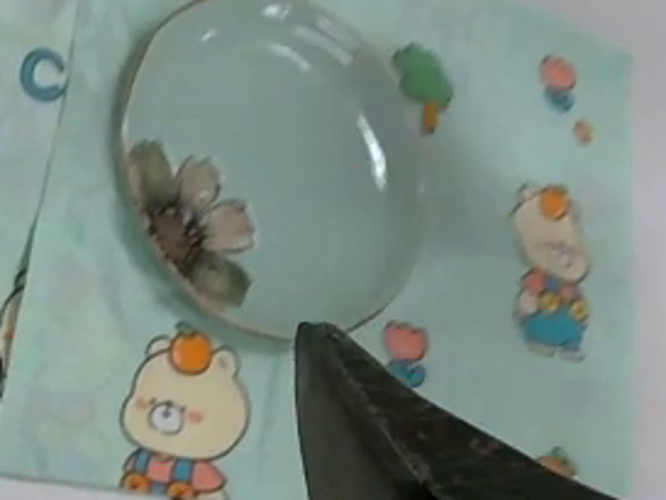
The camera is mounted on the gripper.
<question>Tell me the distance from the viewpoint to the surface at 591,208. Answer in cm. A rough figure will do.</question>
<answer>around 70 cm</answer>
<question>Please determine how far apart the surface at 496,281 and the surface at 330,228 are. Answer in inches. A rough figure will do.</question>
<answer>around 5 in</answer>
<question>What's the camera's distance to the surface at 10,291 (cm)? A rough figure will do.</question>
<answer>around 44 cm</answer>
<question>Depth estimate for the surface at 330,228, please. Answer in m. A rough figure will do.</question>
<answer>around 0.56 m</answer>
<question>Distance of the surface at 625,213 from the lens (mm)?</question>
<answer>around 724 mm</answer>
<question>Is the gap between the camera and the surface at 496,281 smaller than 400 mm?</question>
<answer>no</answer>
